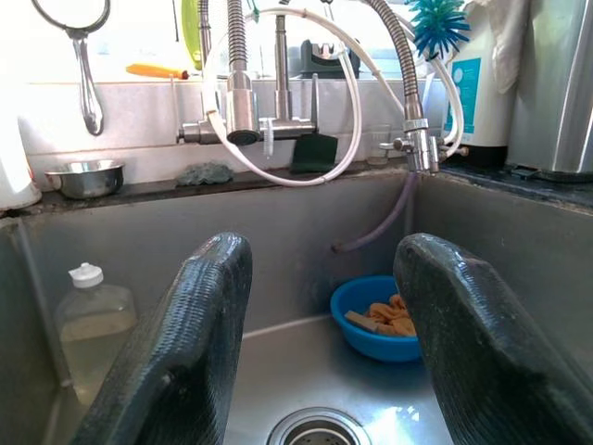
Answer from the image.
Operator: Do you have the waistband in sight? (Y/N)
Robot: N
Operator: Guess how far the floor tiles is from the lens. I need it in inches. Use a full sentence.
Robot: I can't find the floor tiles in this picture.
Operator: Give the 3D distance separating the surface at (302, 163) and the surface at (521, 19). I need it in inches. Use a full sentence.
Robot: The straight-line distance between the surface at (302, 163) and the surface at (521, 19) is 12.9 inches.
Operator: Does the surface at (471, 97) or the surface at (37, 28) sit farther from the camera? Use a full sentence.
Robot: Comparing how far the surface at (471, 97) and the surface at (37, 28) are from the camera, the farther is the surface at (471, 97).
